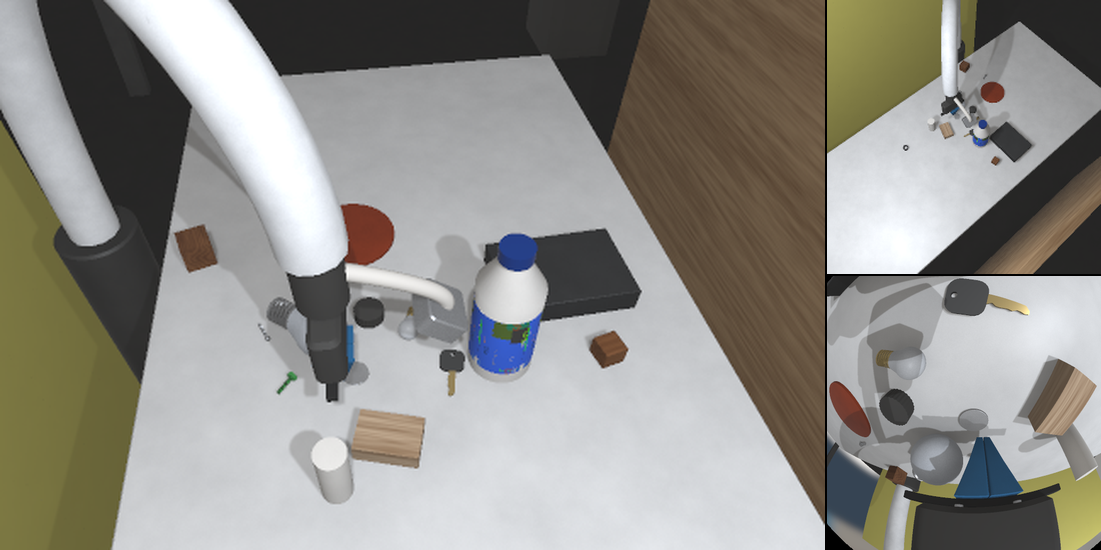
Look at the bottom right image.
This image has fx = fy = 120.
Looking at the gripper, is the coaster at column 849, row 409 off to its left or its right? Easy: left.
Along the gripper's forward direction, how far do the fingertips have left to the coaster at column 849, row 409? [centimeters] The coaster at column 849, row 409 is 1.2cm ahead.
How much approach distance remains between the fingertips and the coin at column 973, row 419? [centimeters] 0.9cm ahead.
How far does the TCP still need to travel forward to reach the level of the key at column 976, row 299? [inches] 0.4in.
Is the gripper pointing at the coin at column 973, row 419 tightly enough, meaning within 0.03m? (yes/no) Yes.
